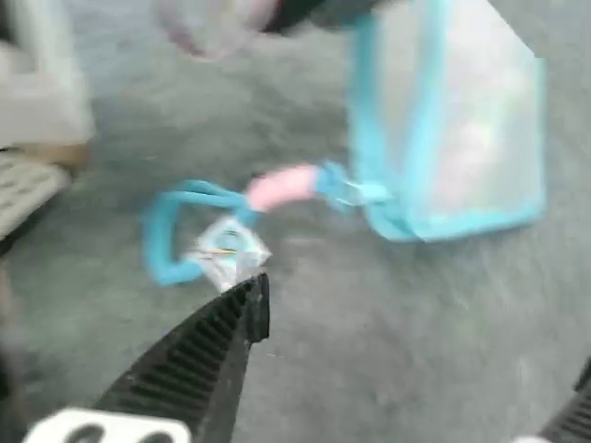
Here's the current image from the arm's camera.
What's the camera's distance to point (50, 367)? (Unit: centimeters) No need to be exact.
Point (50, 367) sits about 23 cm away.
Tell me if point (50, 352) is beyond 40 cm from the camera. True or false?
false
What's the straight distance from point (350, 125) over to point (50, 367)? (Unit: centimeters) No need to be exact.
~23 cm
